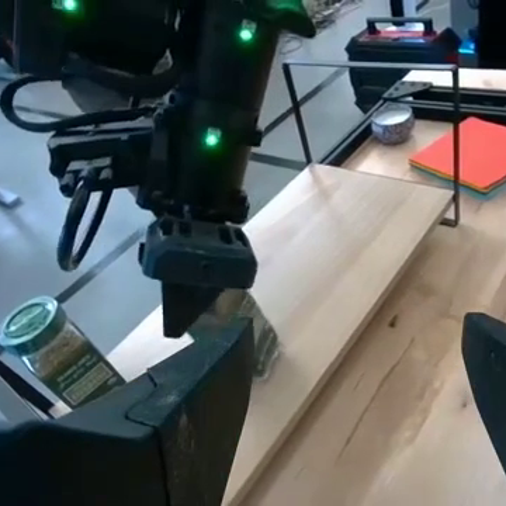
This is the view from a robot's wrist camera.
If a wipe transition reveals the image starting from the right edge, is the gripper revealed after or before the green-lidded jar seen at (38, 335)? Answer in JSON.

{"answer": "before"}

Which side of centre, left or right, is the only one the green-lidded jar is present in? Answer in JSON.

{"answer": "left"}

